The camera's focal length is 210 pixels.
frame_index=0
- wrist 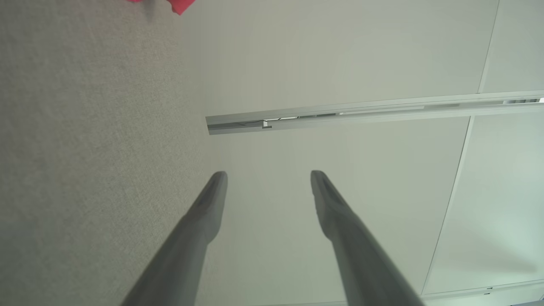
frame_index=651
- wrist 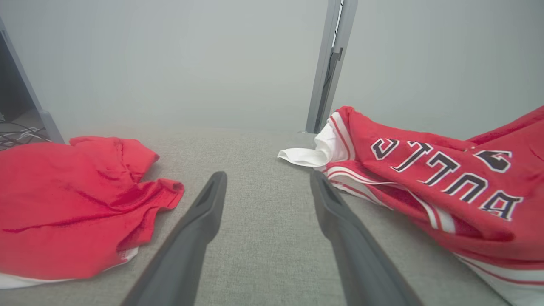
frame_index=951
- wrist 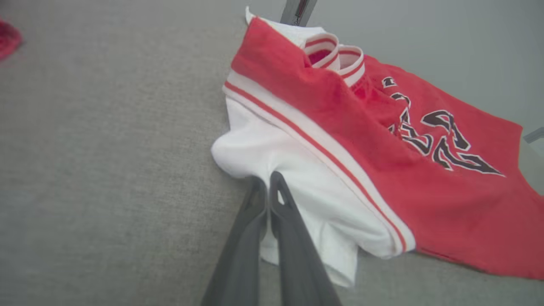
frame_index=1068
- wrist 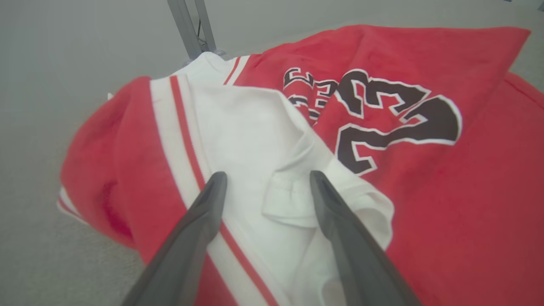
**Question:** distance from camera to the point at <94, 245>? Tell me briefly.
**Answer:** 121 mm.

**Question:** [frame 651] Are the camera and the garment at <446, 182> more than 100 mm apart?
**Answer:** yes

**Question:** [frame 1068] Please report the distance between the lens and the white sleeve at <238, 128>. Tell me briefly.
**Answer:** Roughly 112 mm.

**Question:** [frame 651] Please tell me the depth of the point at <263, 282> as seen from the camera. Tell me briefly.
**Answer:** 171 mm, roughly.

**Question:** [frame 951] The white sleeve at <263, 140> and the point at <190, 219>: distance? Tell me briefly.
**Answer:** Approximately 61 mm.

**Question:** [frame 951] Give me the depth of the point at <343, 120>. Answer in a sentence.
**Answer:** It's about 138 mm away.

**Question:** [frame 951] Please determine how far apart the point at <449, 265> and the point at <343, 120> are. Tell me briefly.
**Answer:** Estimated: 131 mm.

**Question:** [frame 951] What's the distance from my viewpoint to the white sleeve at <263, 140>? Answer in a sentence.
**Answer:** The camera is 128 mm from the white sleeve at <263, 140>.

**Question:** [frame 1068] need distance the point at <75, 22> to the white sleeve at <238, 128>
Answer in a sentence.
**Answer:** I get 504 mm.

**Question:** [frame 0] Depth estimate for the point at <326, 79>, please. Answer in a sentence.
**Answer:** It's 694 mm away.

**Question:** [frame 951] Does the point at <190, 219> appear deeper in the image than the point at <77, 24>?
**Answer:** no

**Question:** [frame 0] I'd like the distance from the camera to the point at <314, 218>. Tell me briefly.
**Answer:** 923 mm or so.

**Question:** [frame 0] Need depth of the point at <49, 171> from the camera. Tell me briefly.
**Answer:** Roughly 121 mm from the viewpoint.

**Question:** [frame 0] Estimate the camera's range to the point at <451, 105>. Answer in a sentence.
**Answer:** The point at <451, 105> sits about 732 mm away.

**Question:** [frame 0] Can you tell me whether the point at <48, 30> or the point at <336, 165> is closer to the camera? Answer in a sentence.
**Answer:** The point at <48, 30> sits closer.

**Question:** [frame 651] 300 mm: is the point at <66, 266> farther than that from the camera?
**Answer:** no

